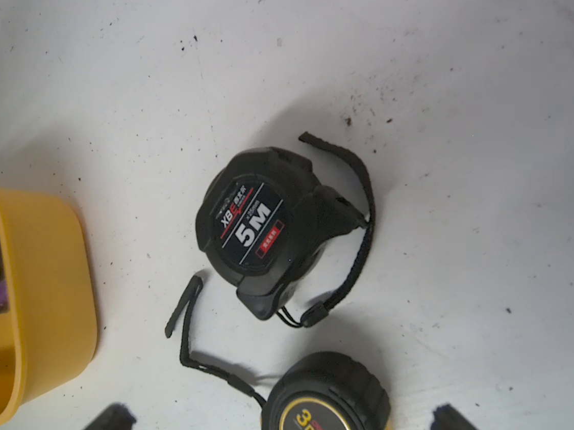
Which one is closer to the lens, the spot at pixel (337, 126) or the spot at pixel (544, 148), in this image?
The spot at pixel (544, 148)
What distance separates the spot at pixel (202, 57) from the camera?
9.0 inches
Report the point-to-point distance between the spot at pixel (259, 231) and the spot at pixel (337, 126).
2.8 inches
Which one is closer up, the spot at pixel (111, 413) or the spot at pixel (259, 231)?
The spot at pixel (111, 413)
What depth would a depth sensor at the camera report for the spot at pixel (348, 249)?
7.3 inches
